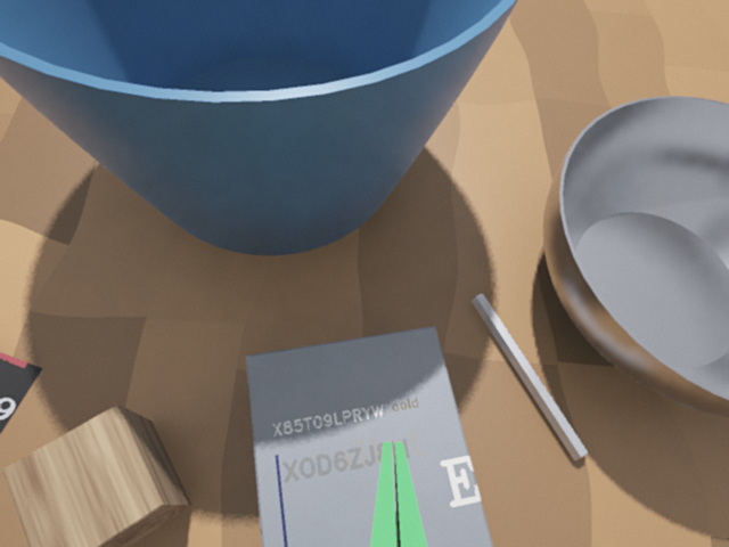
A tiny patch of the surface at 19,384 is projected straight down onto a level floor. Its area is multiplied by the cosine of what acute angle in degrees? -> 23°
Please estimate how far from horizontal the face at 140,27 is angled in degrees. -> 76°
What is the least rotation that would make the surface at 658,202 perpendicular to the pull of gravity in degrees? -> 35°
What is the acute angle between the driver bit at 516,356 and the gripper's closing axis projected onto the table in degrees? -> 62°
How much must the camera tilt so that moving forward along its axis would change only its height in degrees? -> 26°
